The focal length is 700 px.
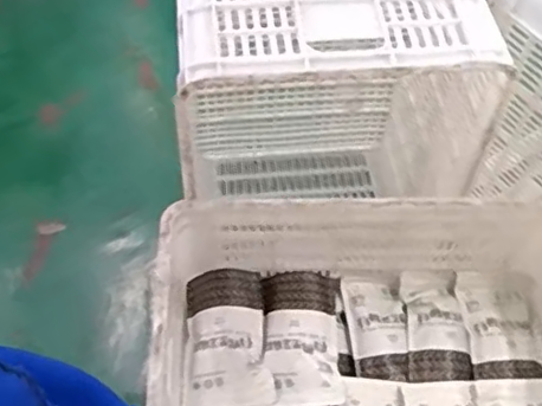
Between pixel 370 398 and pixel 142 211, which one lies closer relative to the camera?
pixel 370 398

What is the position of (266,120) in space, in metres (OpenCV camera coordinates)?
(-0.009, -0.168, 1.416)

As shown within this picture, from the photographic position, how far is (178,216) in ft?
3.261

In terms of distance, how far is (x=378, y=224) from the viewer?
1.059 meters

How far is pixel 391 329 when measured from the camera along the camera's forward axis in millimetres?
1136

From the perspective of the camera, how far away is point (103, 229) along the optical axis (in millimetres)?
1396

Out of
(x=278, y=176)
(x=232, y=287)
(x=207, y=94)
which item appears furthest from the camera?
(x=278, y=176)

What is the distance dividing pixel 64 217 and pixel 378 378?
733mm

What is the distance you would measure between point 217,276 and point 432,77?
0.466 meters

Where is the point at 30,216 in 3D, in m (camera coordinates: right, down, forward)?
(-0.506, 0.027, 1.473)

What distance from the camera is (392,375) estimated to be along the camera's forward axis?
1096mm

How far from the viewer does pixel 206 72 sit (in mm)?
821

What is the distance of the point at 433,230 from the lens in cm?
106.9

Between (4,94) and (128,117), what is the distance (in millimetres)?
309

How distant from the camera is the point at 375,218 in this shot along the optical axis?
104.1 cm

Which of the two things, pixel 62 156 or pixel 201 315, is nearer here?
pixel 201 315

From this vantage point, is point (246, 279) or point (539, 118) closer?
point (539, 118)

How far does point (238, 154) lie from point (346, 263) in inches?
17.72

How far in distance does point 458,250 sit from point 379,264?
12.5cm

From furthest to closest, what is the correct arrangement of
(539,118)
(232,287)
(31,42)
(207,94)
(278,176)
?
(31,42) > (278,176) > (207,94) > (232,287) > (539,118)

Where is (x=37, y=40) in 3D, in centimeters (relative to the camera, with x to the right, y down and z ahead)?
(-55.7, -38.6, 164.9)

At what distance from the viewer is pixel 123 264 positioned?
1.342 m

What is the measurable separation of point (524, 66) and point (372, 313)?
44.5 cm
